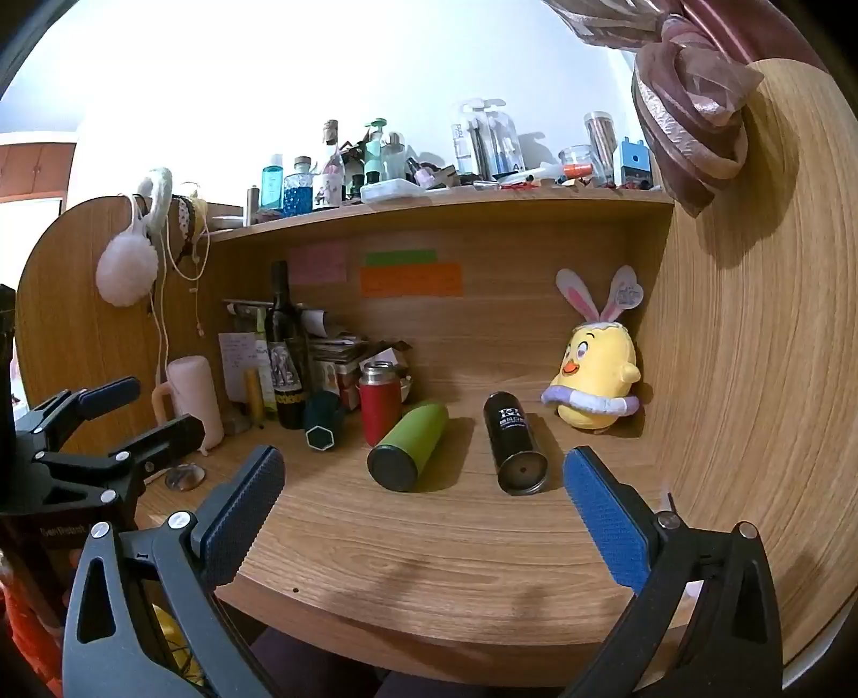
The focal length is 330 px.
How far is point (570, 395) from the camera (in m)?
0.454
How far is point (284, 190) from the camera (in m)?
0.472
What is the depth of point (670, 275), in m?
0.346
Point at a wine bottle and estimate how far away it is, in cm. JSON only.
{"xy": [284, 331], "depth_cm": 52.9}
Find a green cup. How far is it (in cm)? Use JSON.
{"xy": [397, 461], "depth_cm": 37.8}
